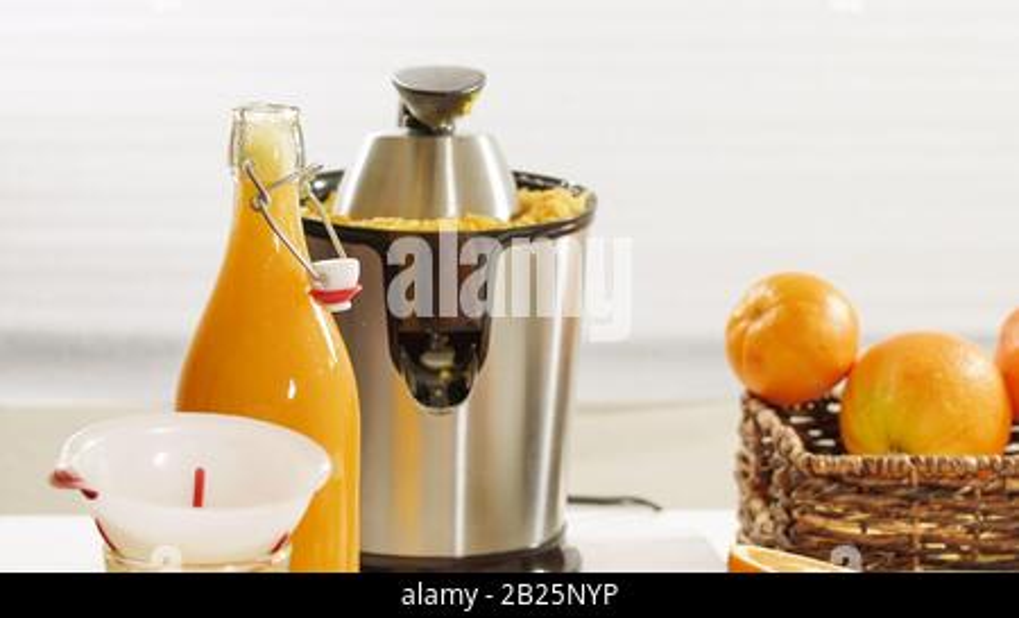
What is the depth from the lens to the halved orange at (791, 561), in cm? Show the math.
Edges: (727, 568), (855, 570)
Real size across the view ≈ 6.7 cm
Apparent size = √((855 − 727)² + (570 − 568)²) = 128 px
Focal length ≈ 2860 px
Depth = focal length × real size / apparent size = 2860 × 6.7 / 128 = 149.7 cm
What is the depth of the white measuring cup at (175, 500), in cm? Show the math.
Edges: (52, 472), (332, 472)
Real size across the view ≈ 12.3 cm
Apparent size = 332 − 52 = 280 px
Depth = focal length × real size / apparent size = 2860 × 12.3 / 280 = 125.6 cm
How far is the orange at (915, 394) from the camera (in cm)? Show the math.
Edges: (841, 401), (1010, 402)
Real size across the view ≈ 9.6 cm
Apparent size = √((1010 − 841)² + (402 − 401)²) = 169 px
Depth = focal length × real size / apparent size = 2860 × 9.6 / 169 = 162.5 cm
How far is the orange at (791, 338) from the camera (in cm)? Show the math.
Edges: (724, 338), (860, 338)
Real size across the view ≈ 7.9 cm
Apparent size = 860 − 724 = 136 px
Depth = focal length × real size / apparent size = 2860 × 7.9 / 136 = 166.1 cm
